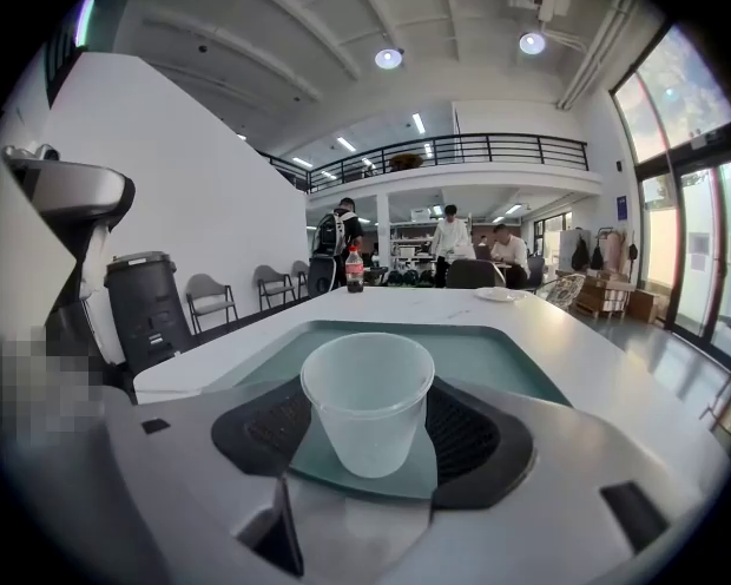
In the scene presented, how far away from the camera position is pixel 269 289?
224.9 centimetres

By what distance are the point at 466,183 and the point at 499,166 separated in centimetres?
78.1

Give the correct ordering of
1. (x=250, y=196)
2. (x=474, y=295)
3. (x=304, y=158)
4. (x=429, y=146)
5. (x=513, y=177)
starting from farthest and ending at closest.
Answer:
(x=304, y=158)
(x=429, y=146)
(x=513, y=177)
(x=250, y=196)
(x=474, y=295)

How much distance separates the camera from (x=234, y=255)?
1.938 metres

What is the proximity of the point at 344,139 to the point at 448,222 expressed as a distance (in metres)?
4.556

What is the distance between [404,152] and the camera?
371.3 cm

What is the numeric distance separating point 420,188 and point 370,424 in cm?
429.8

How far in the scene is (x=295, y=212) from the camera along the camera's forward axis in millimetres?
2806

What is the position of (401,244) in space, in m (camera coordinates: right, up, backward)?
(0.883, 1.173, -4.225)

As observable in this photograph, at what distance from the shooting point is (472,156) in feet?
9.622

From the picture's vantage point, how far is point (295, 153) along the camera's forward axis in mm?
4852

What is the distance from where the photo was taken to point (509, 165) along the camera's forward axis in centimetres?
247.9

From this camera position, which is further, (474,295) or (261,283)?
(261,283)

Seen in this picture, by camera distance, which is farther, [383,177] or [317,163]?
[317,163]

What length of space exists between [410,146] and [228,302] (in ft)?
16.311

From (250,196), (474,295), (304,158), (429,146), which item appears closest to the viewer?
(474,295)

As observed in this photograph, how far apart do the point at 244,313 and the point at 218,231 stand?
108.9 cm

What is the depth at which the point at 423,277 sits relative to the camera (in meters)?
3.836

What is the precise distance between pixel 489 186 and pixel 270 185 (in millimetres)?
4162

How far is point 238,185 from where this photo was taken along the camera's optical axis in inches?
72.23

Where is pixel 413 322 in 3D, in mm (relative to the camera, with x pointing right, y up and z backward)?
(94, -60, -342)

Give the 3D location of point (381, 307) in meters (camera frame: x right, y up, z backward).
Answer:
(0.040, -0.038, -0.448)
